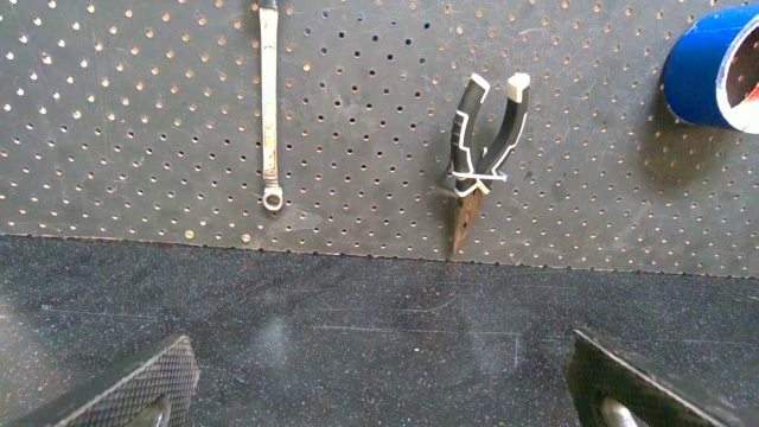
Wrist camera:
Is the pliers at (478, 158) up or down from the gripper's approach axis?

Shift down.

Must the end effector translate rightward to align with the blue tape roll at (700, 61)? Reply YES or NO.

YES

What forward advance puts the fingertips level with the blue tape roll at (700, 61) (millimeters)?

Estimated 254 millimeters.

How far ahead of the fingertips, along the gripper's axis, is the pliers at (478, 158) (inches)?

About 10.3 inches, forward only.

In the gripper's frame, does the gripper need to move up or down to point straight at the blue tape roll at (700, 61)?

Go up.

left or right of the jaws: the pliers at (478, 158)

right

